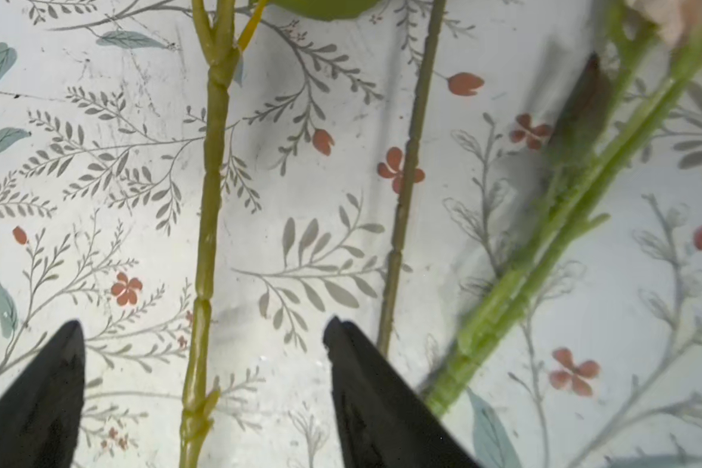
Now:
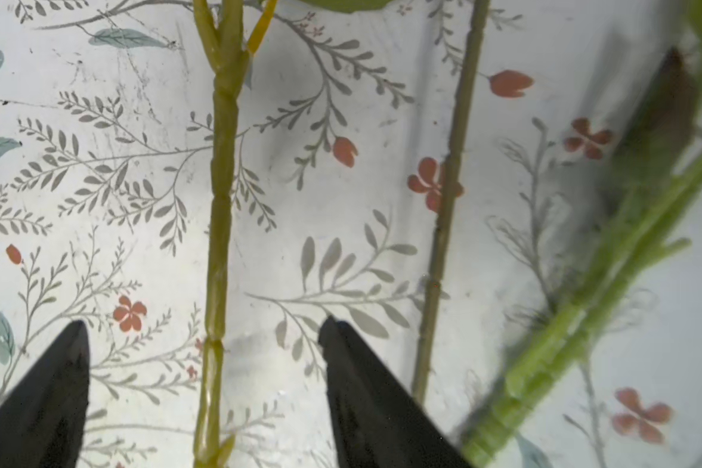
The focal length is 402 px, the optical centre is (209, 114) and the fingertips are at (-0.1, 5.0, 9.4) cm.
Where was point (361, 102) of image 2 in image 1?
[338, 98]
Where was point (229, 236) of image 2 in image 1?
[218, 217]
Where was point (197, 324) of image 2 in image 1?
[188, 297]
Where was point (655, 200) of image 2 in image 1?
[578, 179]
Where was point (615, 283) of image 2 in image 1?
[548, 253]
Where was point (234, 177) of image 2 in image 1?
[224, 164]
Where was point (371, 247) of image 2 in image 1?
[344, 227]
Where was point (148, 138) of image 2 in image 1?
[147, 129]
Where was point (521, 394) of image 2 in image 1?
[470, 351]
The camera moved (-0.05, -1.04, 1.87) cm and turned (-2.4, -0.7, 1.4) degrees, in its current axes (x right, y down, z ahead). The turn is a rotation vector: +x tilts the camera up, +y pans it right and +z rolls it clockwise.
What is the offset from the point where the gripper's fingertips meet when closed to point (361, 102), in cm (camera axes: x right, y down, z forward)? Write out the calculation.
In image 1: (338, 98)
Lens distortion: small
With the camera's turn undone = (338, 98) rotated by (2.4, 0.7, -1.4) degrees = (343, 78)
Disparity in y = 78 - 102 = -24 px
Pixels from centre = 78 - 114 = -36 px
Depth = (focal length · move down - pixels from centre · move ahead) / disparity = (402 · (-1.04) - (-36) · 1.87) / (-24) = (-418.08 - (-67.32)) / (-24) = -350.76 / (-24) = 14.6 cm
Right of the camera = (x - centre x) · depth / focal length = (361 - 209) · 14.6 / 402 = 5.5 cm
Down from the camera = (y - centre y) · depth / focal length = (102 - 114) · 14.6 / 402 = -0.4 cm
Offset = (right, down, depth) - fingertips = (5.5, -0.4, 14.6) - (-0.1, 5.0, 9.4) = (5.6, -5.4, 5.2) cm
Between the fingers? no
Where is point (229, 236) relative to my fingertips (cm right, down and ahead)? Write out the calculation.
In image 1: (218, 217)
Lens distortion: small
With the camera's turn undone = (218, 217) rotated by (2.4, 0.7, -1.4) degrees = (225, 199)
Disparity in y = 199 - 236 = -37 px
Pixels from centre = 199 - 114 = 85 px
Depth = (focal length · move down - pixels from centre · move ahead) / disparity = (402 · (-1.04) - 85 · 1.87) / (-37) = (-418.08 - 158.95) / (-37) = -577.03 / (-37) = 15.6 cm
Right of the camera ≈ 0.8 cm
Down from the camera ≈ 4.4 cm
Offset = (right, down, depth) - fingertips = (0.8, 4.4, 15.6) - (-0.1, 5.0, 9.4) = (0.9, -0.6, 6.2) cm
Between the fingers? no
